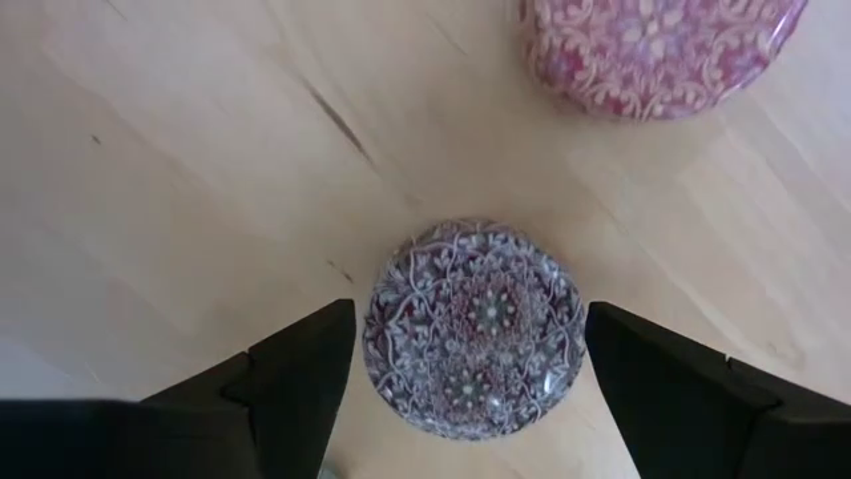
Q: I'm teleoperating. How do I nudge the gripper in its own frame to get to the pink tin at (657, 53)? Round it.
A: In the end effector's own frame, reaching the pink tin at (657, 53) takes a move of 4 centimeters to the right, 6 centimeters up and 2 centimeters forward.
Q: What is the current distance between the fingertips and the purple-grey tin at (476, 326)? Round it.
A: About 1 centimeter from the purple-grey tin at (476, 326).
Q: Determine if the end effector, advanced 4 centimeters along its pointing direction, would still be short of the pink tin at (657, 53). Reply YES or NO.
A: NO
